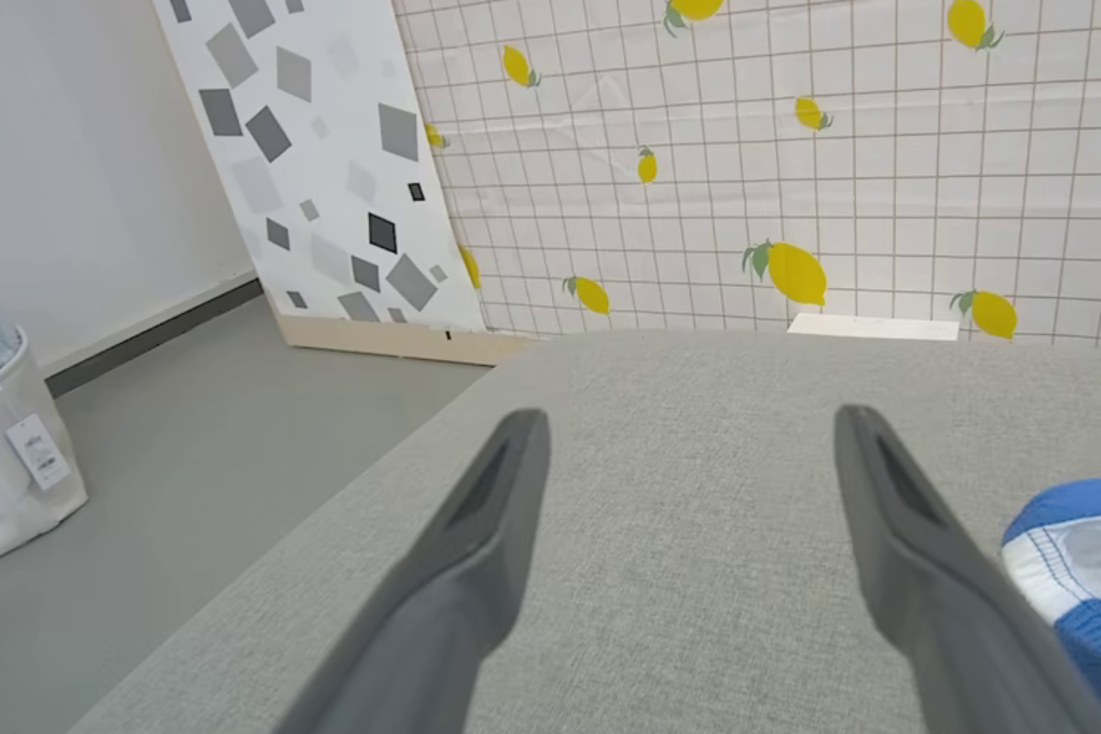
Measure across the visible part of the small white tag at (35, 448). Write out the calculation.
Physical size ≈ 11.3 cm
Edges: (19, 421), (57, 483)
Apparent size = √((57 - 19)² + (483 - 421)²) = 73 px
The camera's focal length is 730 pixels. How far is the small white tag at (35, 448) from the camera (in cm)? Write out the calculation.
Depth = focal length × physical size / apparent size = 730 × 11.3 / 73 = 113.0 cm
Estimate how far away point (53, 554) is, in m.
1.128
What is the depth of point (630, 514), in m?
0.352
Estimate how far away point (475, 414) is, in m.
0.493
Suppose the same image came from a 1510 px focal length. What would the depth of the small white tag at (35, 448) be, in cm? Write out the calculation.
Depth = focal length × physical size / apparent size = 1510 × 11.3 / 73 = 233.7 cm
